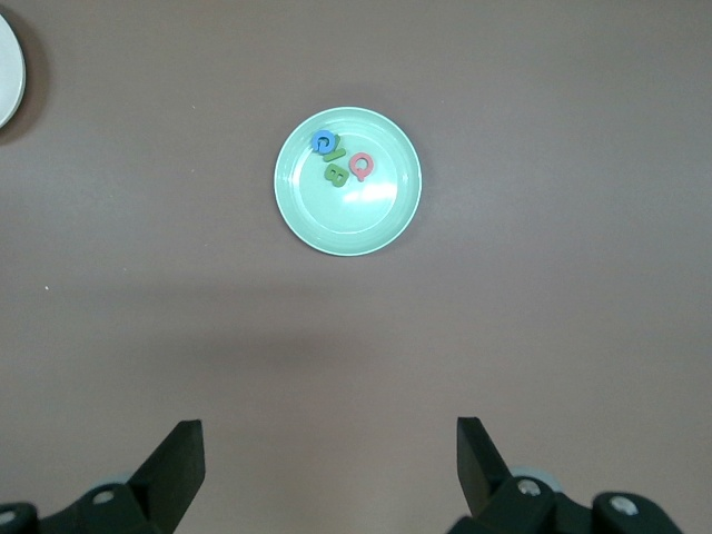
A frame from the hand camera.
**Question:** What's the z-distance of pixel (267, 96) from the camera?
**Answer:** 23.3 inches

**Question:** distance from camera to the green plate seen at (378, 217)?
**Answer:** 23.6 inches

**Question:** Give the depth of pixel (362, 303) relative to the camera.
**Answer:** 24.3 inches

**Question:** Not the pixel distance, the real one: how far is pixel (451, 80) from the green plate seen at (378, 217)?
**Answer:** 8.3 inches

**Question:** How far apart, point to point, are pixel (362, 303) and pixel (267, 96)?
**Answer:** 12.4 inches

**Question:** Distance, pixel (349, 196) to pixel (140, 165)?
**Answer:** 11.7 inches

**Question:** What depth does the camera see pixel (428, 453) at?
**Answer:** 25.0 inches

